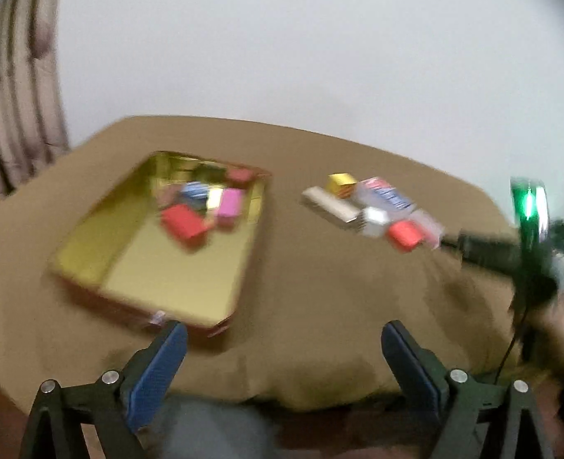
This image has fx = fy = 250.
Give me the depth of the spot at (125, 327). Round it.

The spot at (125, 327) sits about 0.18 m away.

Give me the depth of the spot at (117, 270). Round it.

The spot at (117, 270) sits about 0.23 m away.

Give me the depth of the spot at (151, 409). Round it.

The spot at (151, 409) sits about 0.06 m away.

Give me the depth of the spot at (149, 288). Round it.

The spot at (149, 288) sits about 0.23 m away.

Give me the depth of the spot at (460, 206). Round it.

The spot at (460, 206) sits about 0.51 m away.

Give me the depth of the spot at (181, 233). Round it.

The spot at (181, 233) sits about 0.27 m away.

